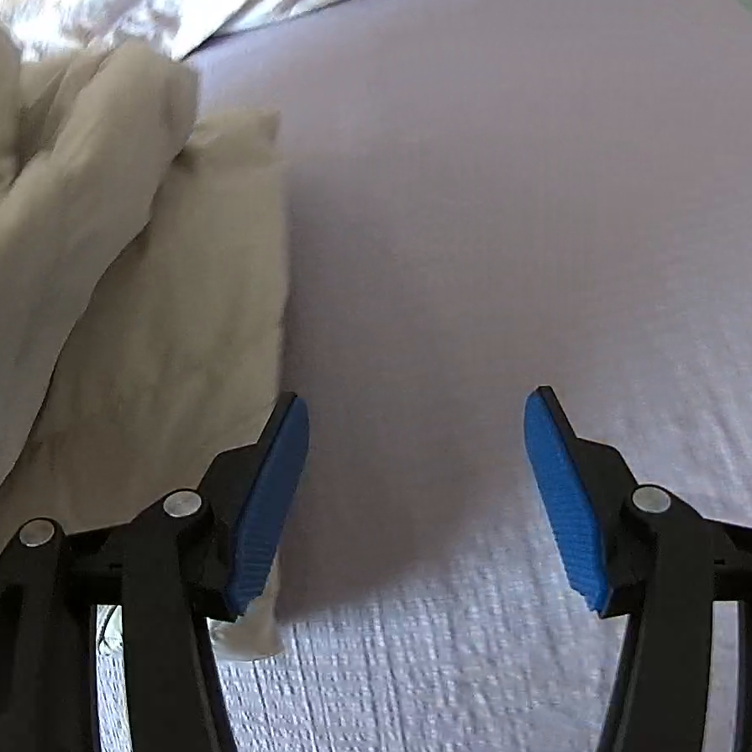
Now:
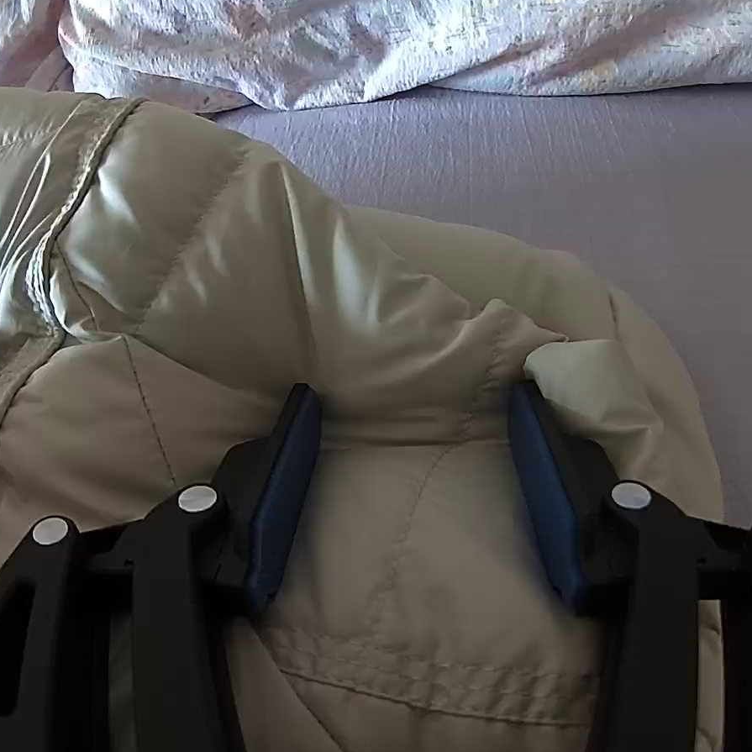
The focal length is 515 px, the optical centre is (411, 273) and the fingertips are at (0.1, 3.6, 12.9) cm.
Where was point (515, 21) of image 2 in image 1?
out of view
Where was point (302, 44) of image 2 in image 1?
[122, 37]
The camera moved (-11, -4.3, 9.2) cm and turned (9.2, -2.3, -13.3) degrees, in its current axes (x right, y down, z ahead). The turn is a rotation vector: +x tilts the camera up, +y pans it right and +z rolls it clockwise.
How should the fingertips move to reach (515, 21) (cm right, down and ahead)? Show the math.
In image 1: out of view, so can't triangulate
Depth by eye ≈ 25.2 cm
Right of the camera ≈ 5.6 cm
Down from the camera ≈ -13.7 cm
Offset = (right, down, depth) - fingertips = (5.6, -13.7, 25.2) - (0.1, 3.6, 12.9) = (5.5, -17.3, 12.3) cm
Between the fingers? no
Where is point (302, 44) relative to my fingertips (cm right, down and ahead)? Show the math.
In image 1: (122, 37)
Lens distortion: too large to triangulate
Depth by eye ≈ 28.3 cm
Right of the camera ≈ -6.5 cm
Down from the camera ≈ -13.8 cm
Offset = (right, down, depth) - fingertips = (-6.5, -13.8, 28.3) - (0.1, 3.6, 12.9) = (-6.6, -17.4, 15.4) cm
Between the fingers? no
